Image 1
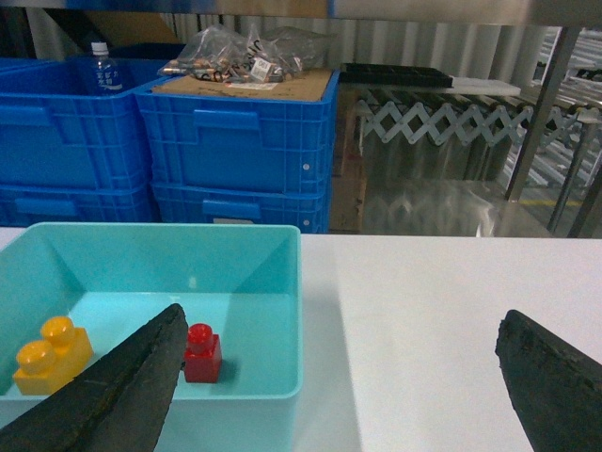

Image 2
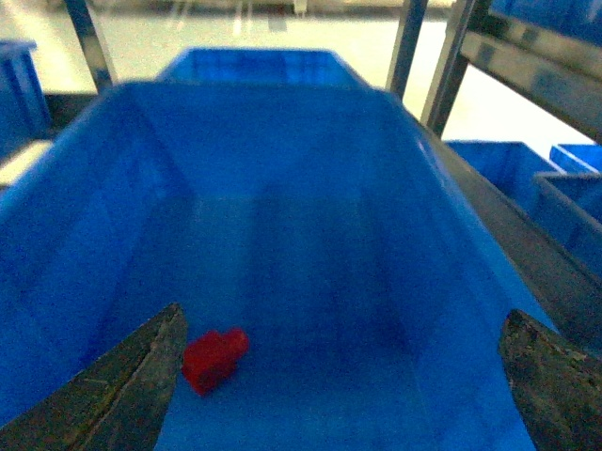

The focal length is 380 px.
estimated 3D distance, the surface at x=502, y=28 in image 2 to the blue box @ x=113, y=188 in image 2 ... 741 mm
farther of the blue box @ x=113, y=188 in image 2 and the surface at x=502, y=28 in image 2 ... the surface at x=502, y=28 in image 2
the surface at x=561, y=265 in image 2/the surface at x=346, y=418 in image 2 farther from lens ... the surface at x=561, y=265 in image 2
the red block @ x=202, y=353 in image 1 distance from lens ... 348 mm
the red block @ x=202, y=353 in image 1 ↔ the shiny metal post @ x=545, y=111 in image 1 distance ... 1333 mm
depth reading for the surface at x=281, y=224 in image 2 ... 516 mm
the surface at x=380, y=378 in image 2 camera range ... 350 mm
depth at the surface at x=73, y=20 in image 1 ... 1289 mm
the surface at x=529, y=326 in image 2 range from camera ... 88 mm
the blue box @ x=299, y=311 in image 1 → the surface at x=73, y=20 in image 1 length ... 1485 mm
